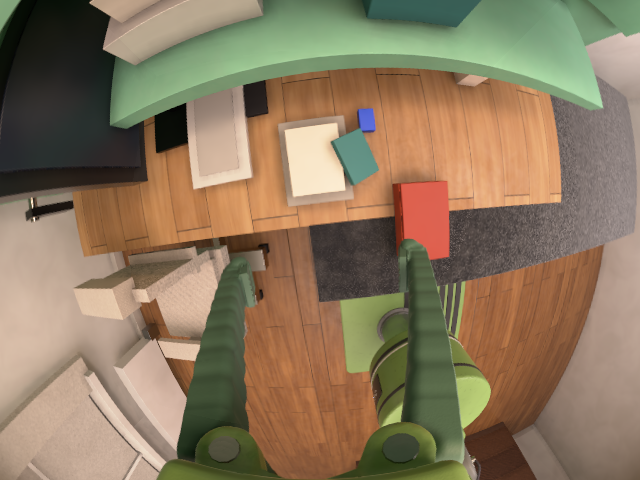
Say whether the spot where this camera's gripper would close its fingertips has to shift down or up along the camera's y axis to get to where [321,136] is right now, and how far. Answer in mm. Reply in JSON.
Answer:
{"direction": "up", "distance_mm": 277}

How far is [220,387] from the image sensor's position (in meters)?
0.07

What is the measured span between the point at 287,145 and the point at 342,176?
155mm

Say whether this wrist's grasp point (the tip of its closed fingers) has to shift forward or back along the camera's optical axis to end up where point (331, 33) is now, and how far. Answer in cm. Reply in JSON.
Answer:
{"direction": "forward", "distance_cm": 2.6}

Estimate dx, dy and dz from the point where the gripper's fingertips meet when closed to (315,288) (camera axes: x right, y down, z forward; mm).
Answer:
(-33, 282, 1287)

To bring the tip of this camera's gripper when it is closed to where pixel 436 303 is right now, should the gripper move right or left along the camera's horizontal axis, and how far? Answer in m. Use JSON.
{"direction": "right", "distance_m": 0.056}

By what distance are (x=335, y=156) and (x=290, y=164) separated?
111 millimetres

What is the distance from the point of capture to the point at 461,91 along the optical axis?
54.1 centimetres

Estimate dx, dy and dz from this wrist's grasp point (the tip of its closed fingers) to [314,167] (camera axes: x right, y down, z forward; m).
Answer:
(-0.018, -0.202, 0.335)

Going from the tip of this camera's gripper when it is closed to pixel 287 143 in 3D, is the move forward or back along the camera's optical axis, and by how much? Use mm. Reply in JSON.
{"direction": "forward", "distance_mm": 323}

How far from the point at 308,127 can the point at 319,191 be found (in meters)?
0.16

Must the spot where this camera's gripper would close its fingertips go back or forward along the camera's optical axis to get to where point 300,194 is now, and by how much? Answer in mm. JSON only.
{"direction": "forward", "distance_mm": 351}

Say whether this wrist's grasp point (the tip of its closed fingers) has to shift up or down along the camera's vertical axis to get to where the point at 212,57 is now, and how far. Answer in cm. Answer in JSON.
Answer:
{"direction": "up", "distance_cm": 30.3}

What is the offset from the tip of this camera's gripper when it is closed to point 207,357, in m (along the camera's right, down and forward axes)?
(-0.054, 0.024, -0.143)

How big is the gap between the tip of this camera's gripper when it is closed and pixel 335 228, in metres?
0.42

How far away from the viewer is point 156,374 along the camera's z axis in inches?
55.99

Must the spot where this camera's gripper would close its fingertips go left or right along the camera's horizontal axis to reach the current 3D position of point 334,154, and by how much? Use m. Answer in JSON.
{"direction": "right", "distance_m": 0.030}

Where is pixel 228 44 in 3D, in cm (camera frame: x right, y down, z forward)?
(-13.8, -29.5, 26.3)

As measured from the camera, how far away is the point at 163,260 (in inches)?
31.30

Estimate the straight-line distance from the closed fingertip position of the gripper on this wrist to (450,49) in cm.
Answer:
37.7
